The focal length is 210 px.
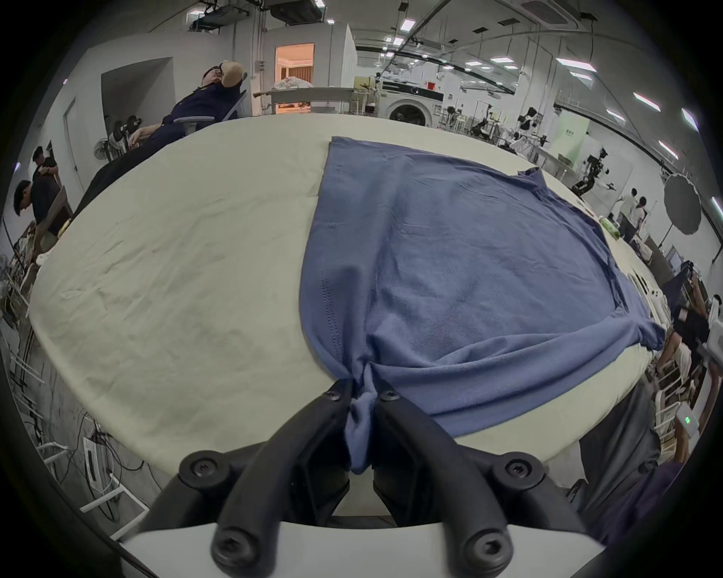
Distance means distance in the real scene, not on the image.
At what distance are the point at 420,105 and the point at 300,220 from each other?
2147mm

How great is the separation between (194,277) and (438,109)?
2.312m

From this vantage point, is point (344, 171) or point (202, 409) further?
point (344, 171)

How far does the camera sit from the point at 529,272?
0.186 metres

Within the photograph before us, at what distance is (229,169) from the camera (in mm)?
261

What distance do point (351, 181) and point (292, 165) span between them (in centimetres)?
10.5

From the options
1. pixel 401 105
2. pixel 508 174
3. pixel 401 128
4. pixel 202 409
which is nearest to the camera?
pixel 202 409

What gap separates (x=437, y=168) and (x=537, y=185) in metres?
0.287

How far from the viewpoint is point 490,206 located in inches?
10.46

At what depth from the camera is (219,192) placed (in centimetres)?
21.2

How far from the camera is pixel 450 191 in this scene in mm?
266

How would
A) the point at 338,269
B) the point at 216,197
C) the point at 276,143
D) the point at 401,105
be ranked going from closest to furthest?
the point at 338,269, the point at 216,197, the point at 276,143, the point at 401,105

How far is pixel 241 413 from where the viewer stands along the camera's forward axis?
89 millimetres

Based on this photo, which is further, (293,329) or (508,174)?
(508,174)

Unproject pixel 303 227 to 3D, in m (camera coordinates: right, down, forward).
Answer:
(-0.051, -0.055, 0.178)

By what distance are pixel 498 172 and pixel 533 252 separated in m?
0.273

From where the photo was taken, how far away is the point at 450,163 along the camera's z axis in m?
0.346

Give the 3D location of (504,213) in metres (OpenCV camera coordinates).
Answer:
(0.212, -0.113, 0.260)

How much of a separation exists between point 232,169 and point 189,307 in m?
0.260

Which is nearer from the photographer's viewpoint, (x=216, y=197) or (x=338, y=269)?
(x=338, y=269)

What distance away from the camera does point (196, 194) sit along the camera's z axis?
20.7 cm

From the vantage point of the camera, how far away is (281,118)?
630 mm

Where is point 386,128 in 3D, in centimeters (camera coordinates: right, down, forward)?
(7.8, -52.1, 56.1)
